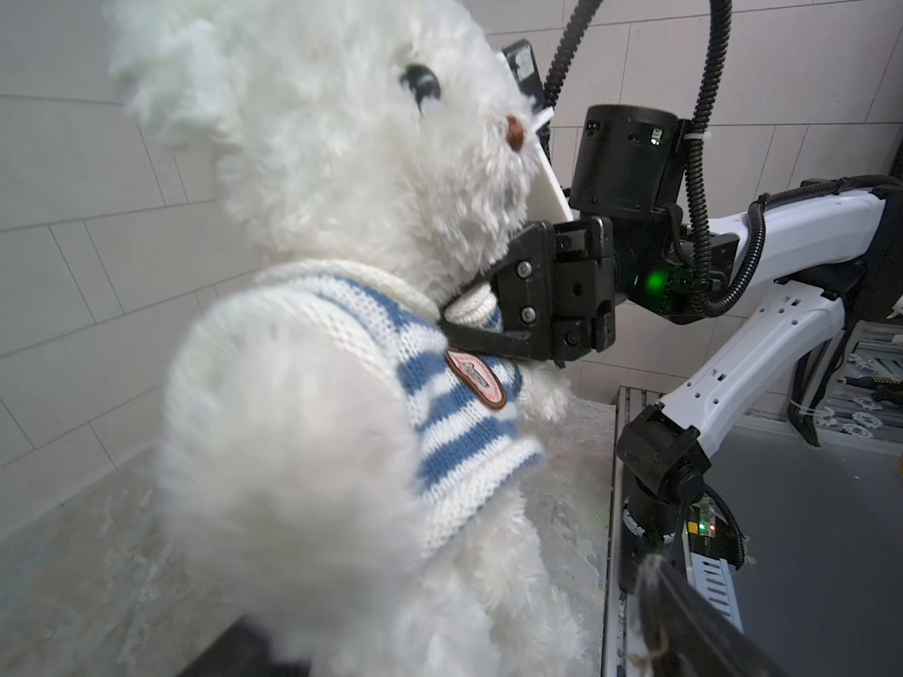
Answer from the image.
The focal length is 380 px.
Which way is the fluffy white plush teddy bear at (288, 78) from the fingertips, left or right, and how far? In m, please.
The lateral move that lines the hand up with the fluffy white plush teddy bear at (288, 78) is 0.053 m to the left.
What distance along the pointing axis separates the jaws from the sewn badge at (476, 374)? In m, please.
To be level with the sewn badge at (476, 374), the gripper must still advance 0.079 m.
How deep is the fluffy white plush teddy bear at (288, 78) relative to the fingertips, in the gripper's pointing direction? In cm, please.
Looking down the gripper's axis, the fingertips are behind the fluffy white plush teddy bear at (288, 78) by 7.1 cm.
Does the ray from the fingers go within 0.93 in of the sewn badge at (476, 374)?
yes
